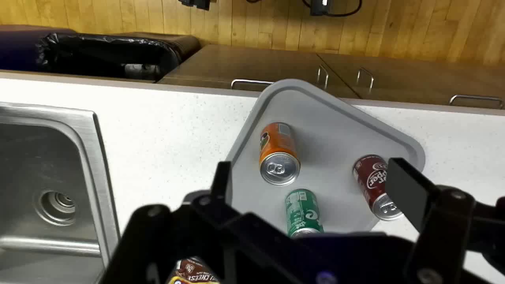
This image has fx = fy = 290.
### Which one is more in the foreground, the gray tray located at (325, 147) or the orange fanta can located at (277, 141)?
the orange fanta can

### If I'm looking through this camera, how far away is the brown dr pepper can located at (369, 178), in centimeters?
43.9 centimeters

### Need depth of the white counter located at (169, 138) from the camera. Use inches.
19.4 inches

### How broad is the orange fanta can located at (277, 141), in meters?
0.051 meters

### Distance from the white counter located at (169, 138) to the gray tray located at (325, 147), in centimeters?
26.6 centimeters

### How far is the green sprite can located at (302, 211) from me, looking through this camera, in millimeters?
464 millimeters

